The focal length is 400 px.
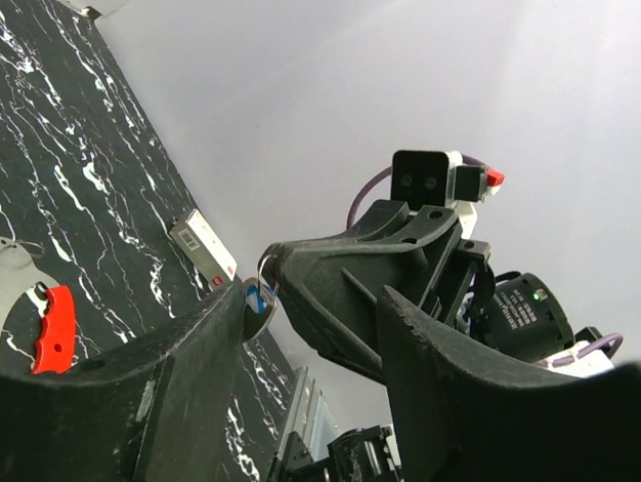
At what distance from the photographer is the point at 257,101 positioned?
0.708 meters

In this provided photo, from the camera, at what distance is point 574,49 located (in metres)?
0.649

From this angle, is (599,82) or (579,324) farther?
(579,324)

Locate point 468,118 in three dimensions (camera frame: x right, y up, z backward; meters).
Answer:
(0.250, 0.207, -0.682)

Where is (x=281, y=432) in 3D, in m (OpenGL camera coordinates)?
(-0.057, -0.278, -0.580)

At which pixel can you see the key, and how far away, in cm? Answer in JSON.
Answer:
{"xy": [259, 295], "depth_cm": 14.8}

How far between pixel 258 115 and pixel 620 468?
73.0cm

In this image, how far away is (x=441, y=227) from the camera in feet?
0.711

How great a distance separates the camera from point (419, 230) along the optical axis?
217 mm

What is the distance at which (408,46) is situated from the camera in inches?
26.58

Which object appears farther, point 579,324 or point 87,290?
point 579,324

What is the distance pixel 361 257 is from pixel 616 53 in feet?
2.339

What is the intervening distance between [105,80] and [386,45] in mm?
454

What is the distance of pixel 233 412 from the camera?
0.491 m

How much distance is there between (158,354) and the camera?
8.1 cm

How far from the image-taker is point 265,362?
0.645m

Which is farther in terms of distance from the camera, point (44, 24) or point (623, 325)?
point (623, 325)

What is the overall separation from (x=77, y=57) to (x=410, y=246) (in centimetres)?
58.2
